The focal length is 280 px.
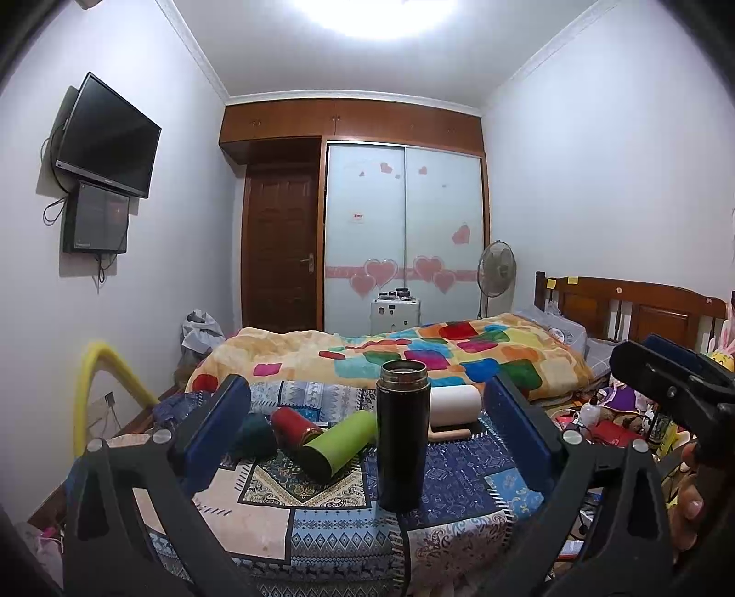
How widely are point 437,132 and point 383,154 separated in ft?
1.938

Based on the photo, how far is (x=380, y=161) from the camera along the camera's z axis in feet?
7.575

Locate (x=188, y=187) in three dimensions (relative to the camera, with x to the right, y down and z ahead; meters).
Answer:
(-1.350, -0.813, 1.698)

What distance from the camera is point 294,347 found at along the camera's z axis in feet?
3.480

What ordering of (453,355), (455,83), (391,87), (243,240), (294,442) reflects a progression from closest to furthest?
(294,442) < (453,355) < (455,83) < (391,87) < (243,240)

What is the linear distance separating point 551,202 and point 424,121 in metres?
1.434

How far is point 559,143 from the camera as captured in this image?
4.324 ft

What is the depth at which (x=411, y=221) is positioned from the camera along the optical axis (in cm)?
238.2

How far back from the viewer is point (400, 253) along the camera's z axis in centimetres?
240.3

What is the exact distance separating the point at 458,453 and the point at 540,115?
2145 millimetres

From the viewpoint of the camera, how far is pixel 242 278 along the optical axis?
9.387 ft

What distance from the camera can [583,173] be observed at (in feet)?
3.851

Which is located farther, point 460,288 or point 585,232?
point 460,288

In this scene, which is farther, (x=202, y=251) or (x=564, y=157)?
(x=202, y=251)

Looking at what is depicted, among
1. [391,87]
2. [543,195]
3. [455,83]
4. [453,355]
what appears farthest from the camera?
[391,87]

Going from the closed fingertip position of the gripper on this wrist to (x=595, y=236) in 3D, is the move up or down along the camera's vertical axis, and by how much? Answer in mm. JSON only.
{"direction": "up", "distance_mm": 364}

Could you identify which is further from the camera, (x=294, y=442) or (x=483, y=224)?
(x=483, y=224)

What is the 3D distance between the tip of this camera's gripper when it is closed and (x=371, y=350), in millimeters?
945

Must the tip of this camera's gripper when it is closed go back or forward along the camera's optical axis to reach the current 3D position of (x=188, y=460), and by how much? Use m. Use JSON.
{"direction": "back", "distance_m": 0.071}

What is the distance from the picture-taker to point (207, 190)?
204.7cm

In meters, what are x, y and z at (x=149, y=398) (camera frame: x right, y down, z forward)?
(-1.188, 0.561, 1.119)

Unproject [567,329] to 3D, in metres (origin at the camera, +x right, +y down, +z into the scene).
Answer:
(1.015, 0.169, 1.168)

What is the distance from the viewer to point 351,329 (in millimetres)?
2426

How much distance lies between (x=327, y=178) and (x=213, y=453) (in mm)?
2467

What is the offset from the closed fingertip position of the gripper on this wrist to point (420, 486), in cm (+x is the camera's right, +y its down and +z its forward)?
(6.8, 21.1, 16.9)

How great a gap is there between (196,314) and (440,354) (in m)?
1.645

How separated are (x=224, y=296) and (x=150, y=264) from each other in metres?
1.320
